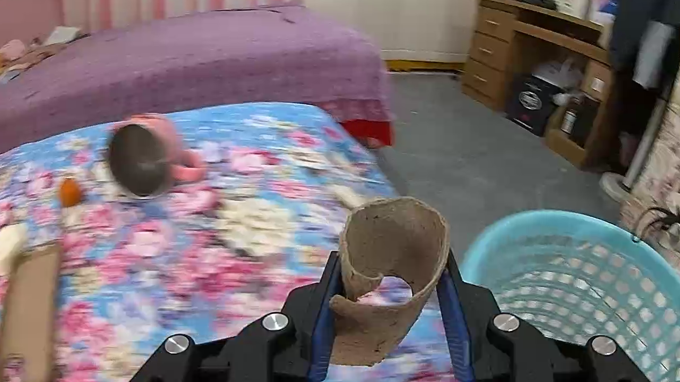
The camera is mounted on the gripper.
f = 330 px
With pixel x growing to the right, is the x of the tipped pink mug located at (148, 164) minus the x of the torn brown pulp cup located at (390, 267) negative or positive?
negative

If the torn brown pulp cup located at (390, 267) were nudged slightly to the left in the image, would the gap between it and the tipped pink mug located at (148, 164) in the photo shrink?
yes

